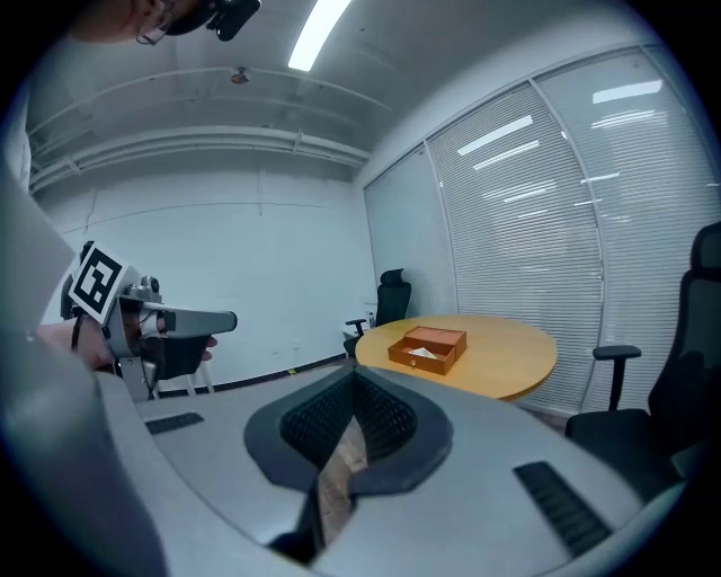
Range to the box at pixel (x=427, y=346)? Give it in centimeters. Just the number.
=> 67.9
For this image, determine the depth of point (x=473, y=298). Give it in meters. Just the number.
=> 1.240
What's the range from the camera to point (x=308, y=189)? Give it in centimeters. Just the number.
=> 214.3
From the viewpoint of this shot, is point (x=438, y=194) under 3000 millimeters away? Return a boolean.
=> True
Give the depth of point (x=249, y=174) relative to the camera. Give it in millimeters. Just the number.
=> 1753
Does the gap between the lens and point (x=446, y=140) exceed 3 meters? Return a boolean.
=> False
